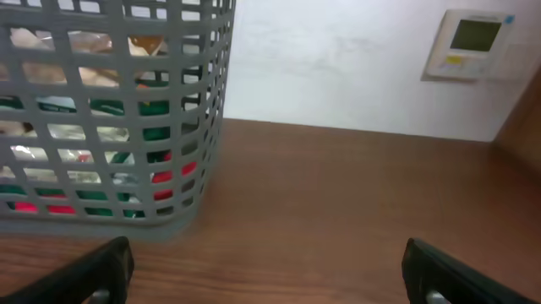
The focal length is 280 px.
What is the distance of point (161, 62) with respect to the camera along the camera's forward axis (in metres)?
0.182

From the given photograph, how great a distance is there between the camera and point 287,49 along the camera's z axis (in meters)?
0.550

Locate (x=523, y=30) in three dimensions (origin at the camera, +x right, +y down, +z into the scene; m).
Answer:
(0.487, -0.230, 0.520)

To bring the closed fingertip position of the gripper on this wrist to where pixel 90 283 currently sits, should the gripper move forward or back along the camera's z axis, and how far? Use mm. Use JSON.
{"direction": "back", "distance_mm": 22}

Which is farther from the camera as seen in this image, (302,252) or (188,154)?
(302,252)

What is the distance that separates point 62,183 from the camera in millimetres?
238

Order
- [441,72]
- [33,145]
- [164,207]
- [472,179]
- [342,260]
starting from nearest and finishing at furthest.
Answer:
[33,145]
[164,207]
[342,260]
[472,179]
[441,72]

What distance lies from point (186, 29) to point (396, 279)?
311 millimetres

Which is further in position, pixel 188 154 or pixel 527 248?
pixel 527 248

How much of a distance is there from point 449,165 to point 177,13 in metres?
0.552

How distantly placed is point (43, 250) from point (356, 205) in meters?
0.378

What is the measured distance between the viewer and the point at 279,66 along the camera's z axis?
0.566 m

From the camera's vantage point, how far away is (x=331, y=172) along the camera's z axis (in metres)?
0.466

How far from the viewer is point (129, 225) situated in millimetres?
278

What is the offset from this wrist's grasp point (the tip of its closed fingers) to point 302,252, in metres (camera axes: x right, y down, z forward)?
(0.039, 0.080, 0.217)

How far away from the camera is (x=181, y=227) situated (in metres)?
0.303

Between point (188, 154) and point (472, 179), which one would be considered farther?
point (472, 179)

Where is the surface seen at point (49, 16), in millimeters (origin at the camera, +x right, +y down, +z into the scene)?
(-124, -77, 155)

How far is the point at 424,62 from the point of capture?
55.7 cm

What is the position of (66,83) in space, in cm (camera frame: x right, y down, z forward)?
(-13.4, -4.5, 18.1)

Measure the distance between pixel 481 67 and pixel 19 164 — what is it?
745mm

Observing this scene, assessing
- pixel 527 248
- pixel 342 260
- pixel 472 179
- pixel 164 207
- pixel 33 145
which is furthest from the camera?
pixel 472 179

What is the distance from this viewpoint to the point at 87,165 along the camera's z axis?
0.744ft

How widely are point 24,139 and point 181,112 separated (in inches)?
4.77

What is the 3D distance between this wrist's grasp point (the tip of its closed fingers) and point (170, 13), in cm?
15.2

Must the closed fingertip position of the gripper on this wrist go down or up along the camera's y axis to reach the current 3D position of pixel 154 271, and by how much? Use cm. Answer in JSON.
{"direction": "down", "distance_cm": 8.6}

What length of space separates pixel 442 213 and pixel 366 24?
0.364 meters
